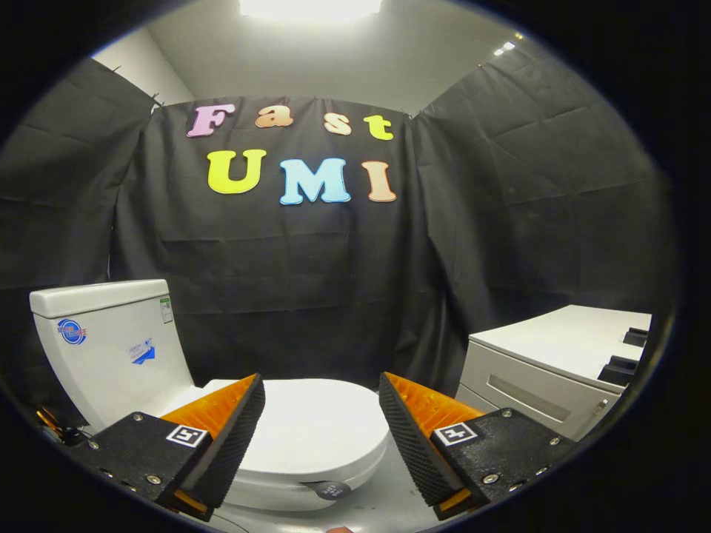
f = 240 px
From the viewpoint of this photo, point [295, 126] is 134 cm away.
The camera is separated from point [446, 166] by 118 cm.
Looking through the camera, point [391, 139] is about 152 cm away.
